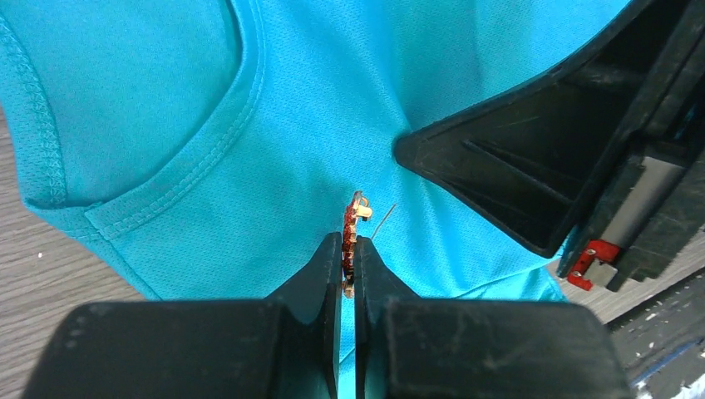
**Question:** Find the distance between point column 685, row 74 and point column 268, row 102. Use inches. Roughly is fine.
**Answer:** roughly 5 in

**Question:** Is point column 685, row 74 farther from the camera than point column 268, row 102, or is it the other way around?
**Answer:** point column 268, row 102

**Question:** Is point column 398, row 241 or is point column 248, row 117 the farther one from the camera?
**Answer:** point column 398, row 241

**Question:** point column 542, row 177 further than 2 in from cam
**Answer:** yes

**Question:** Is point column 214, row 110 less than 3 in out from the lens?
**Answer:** no

